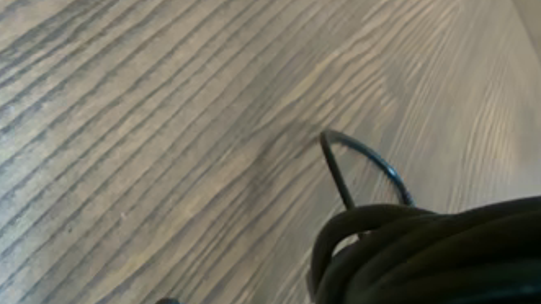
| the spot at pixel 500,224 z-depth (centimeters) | 8 |
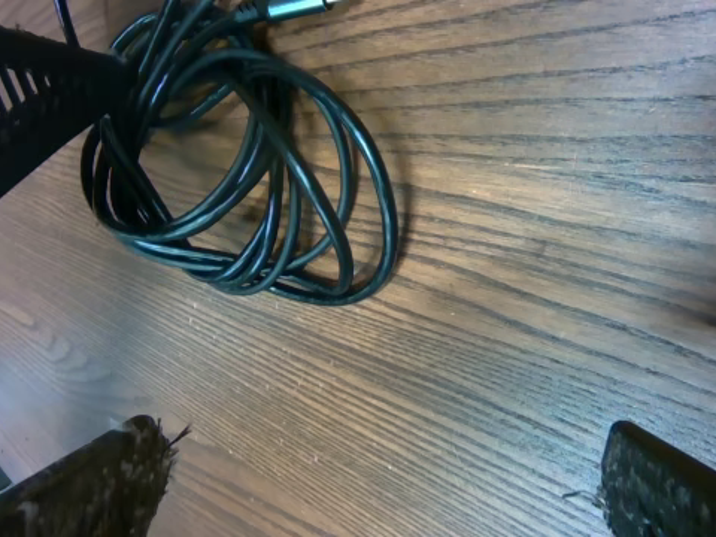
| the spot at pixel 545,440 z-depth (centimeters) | 14 |
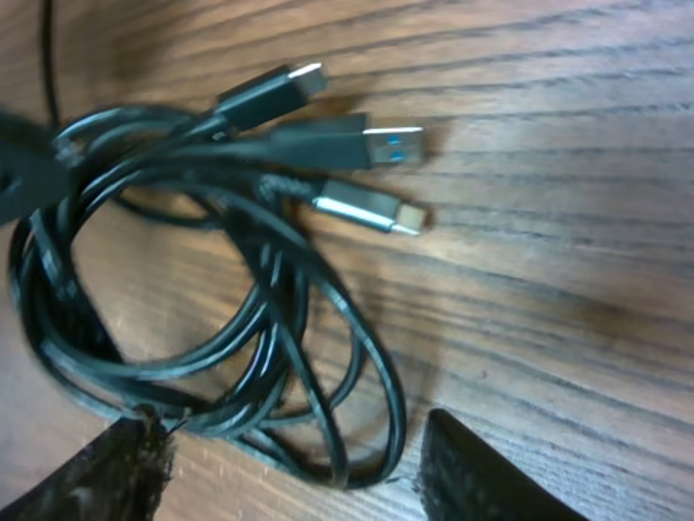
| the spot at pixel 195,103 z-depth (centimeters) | 17 |
